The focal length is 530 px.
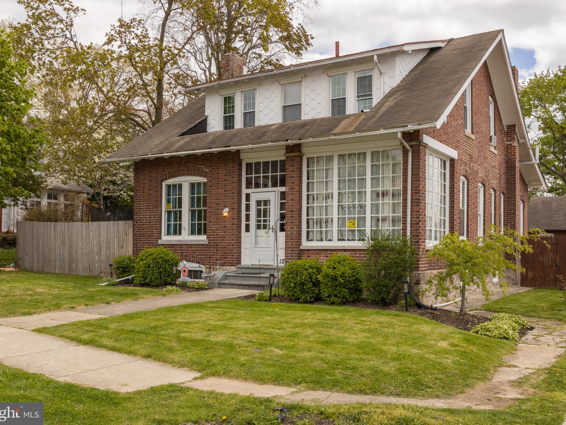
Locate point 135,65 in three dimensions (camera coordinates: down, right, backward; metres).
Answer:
(-6.83, -6.84, -24.93)

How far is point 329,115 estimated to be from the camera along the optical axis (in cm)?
1508

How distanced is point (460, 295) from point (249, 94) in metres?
8.80

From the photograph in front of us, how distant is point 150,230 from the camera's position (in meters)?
17.5

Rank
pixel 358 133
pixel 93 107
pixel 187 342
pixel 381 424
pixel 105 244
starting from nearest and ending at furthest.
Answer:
1. pixel 381 424
2. pixel 187 342
3. pixel 358 133
4. pixel 105 244
5. pixel 93 107

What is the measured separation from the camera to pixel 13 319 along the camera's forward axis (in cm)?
980

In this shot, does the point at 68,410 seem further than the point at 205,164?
No

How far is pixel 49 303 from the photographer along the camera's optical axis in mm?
11470

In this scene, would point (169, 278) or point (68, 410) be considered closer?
point (68, 410)

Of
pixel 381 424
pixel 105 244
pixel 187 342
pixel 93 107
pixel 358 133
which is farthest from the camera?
pixel 93 107

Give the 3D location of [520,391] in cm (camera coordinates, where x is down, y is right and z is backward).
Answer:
(213, 283, -632)

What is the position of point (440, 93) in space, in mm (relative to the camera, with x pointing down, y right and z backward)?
(-2880, 3827, -12868)

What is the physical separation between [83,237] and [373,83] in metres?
11.3

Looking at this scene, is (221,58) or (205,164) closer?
(205,164)

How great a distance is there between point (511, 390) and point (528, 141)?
16.8 metres

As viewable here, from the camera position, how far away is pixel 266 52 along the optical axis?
2832 cm

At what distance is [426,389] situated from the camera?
6119mm

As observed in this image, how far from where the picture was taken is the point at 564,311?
12.7 meters

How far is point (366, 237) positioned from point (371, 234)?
0.28 meters

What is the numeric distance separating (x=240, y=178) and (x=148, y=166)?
3751 mm

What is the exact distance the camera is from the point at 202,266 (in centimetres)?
1602

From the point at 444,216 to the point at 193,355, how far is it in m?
9.31

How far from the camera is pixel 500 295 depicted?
16.1 metres
